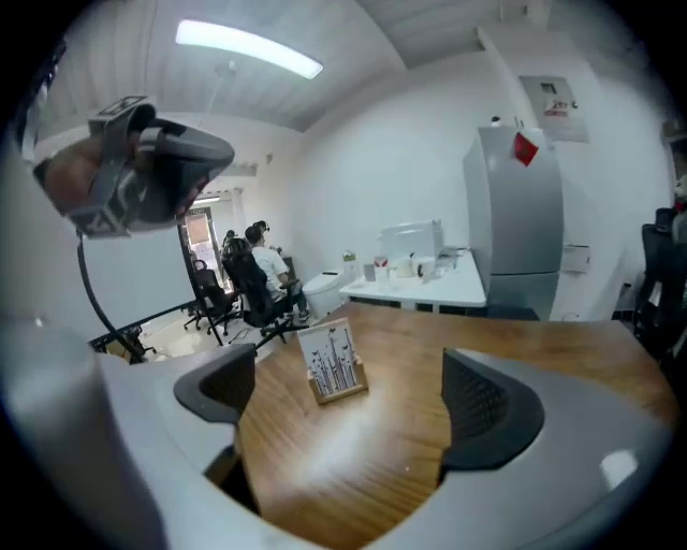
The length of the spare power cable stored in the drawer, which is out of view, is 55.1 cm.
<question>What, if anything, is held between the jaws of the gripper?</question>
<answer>The gripper is not holding anything.</answer>
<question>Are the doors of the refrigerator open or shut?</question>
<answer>The refrigerator doors are shut.</answer>
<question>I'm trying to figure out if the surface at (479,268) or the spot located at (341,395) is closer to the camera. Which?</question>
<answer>spot located at (341,395)</answer>
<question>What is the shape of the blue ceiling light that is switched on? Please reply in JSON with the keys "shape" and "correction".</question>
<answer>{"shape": "long and narrow", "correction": "The ceiling light is white, not blue."}</answer>
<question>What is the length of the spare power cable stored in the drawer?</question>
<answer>The spare power cable is 55.1 cm long.</answer>
